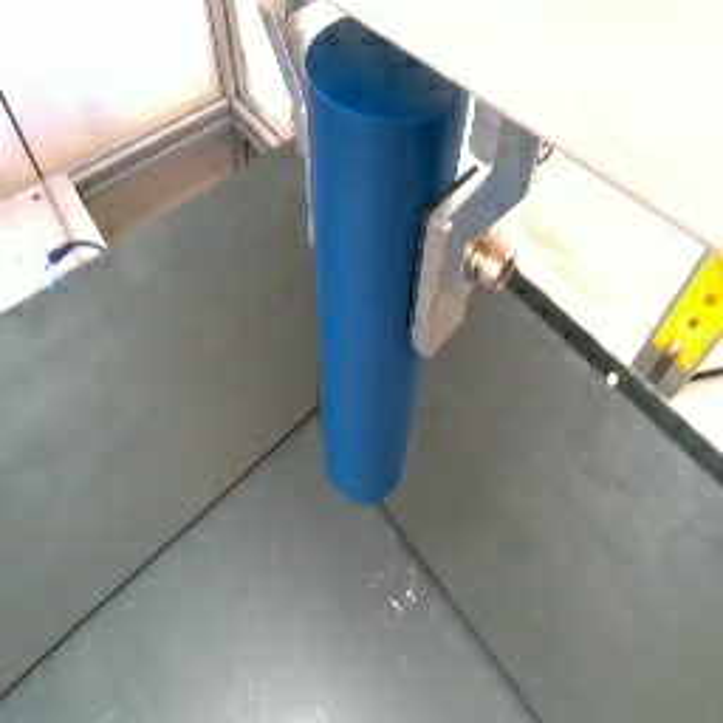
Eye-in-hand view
Operator: ok so the spot at column 461, row 249 and the spot at column 362, row 377, which one is further away from the camera in this shot
Robot: Of the spot at column 461, row 249 and the spot at column 362, row 377, the one with the larger depth is the spot at column 362, row 377.
Operator: Do you think the spot at column 165, row 201 or the spot at column 478, row 80 is closer to the camera?
Robot: Of the spot at column 165, row 201 and the spot at column 478, row 80, the shallower in depth is the spot at column 478, row 80.
Operator: Depth of the spot at column 337, row 60 from the viewer?
Robot: In camera coordinates, the spot at column 337, row 60 has a depth of 4.3 in.
Operator: Which of the two, the spot at column 66, row 266 or the spot at column 193, row 605, is further from the camera?
Robot: Of the spot at column 66, row 266 and the spot at column 193, row 605, the one farther from the camera is the spot at column 66, row 266.
Operator: If you measured straight from the spot at column 461, row 249 to the spot at column 478, row 80 with a ruler, what would you get?
Robot: The actual distance between the spot at column 461, row 249 and the spot at column 478, row 80 is close to 1.9 in.
